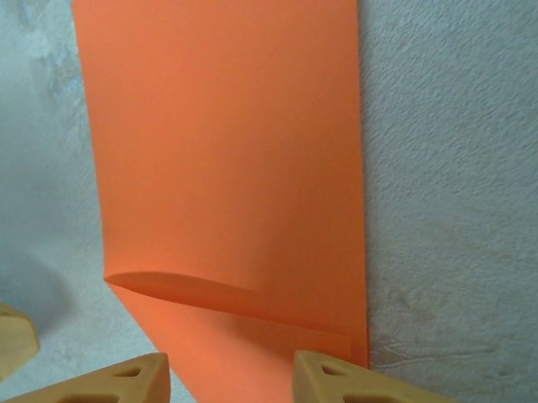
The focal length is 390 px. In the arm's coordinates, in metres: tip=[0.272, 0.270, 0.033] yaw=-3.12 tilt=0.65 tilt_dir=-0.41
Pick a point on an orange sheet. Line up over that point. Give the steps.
Orange sheet: at (224, 102)
Going straight down, the gripper lands at: (272, 337)
Offset right in the picture ~ -0.016 m
Offset up in the picture ~ 0.065 m
Picture right, in the arm's axes = (cos(yaw), sin(yaw)) = (cos(-3.12), sin(-3.12)) = (-1.000, -0.022)
Picture up, in the arm's axes = (-sin(yaw), cos(yaw)) = (0.022, -1.000)
Move = offset right * picture right + offset up * picture up = -0.016 * (-1.000, -0.022) + 0.065 * (0.022, -1.000) = (0.017, -0.065) m
Goal = tip + move = (0.272, 0.270) + (0.017, -0.065) = (0.289, 0.205) m
Length of the move = sqrt(0.017**2 + (-0.065)**2) = 0.067 m
Lined up already (within 0.02 m)? 0.067 >= 0.02, so no
